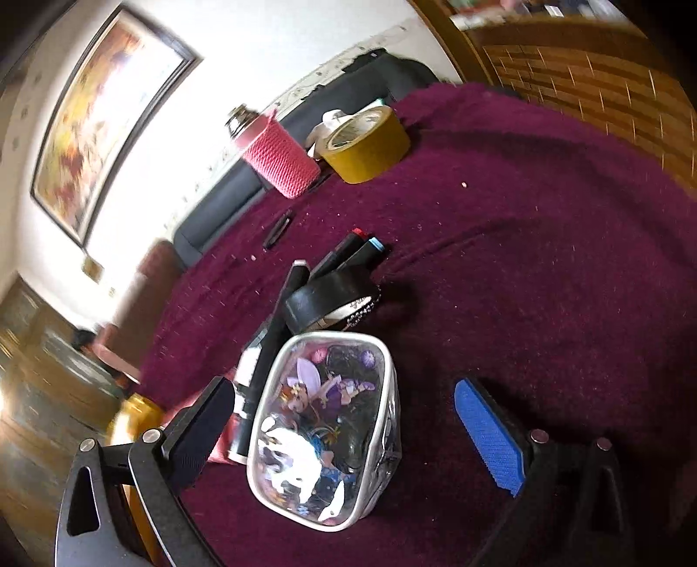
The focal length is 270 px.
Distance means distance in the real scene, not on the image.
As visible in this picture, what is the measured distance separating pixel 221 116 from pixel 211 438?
67.99 inches

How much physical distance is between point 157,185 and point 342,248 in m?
1.897

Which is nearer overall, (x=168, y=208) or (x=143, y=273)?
(x=143, y=273)

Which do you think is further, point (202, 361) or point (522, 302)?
point (202, 361)

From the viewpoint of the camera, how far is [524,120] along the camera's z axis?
0.536ft

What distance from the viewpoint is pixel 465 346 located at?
0.122m

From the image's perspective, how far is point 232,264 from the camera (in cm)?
42.5

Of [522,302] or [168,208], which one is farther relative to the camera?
[168,208]

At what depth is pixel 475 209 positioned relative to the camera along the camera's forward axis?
16.5 centimetres

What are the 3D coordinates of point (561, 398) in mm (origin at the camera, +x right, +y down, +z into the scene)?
(90, 41, 78)

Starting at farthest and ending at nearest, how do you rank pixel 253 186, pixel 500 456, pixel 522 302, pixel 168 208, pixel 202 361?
pixel 168 208 > pixel 253 186 > pixel 202 361 > pixel 522 302 > pixel 500 456

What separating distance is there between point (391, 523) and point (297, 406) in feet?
0.248

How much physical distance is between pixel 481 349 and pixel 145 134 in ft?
6.652

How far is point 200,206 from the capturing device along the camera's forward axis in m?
1.396

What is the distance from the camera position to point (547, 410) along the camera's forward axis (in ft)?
0.261

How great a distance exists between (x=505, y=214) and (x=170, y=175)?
192.4 centimetres

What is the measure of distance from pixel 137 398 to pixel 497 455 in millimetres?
443

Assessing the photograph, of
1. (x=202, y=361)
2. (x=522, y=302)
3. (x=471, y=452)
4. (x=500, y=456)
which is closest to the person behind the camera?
(x=500, y=456)

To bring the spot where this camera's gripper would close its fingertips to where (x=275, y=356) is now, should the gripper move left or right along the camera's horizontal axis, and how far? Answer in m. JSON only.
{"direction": "left", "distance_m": 0.043}

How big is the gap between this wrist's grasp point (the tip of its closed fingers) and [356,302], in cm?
4.2

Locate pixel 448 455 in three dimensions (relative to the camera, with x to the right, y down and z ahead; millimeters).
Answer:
(46, 68, 97)

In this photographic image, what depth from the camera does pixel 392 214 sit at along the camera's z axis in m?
0.222

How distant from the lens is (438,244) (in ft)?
0.557

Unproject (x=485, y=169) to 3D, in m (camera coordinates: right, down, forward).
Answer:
(0.116, -0.108, 0.178)

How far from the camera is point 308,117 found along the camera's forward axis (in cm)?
111.6

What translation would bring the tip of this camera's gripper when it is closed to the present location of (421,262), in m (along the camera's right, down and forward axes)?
(0.050, -0.062, 0.042)

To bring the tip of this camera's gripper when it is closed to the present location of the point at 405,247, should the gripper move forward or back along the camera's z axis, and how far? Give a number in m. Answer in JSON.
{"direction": "forward", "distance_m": 0.060}
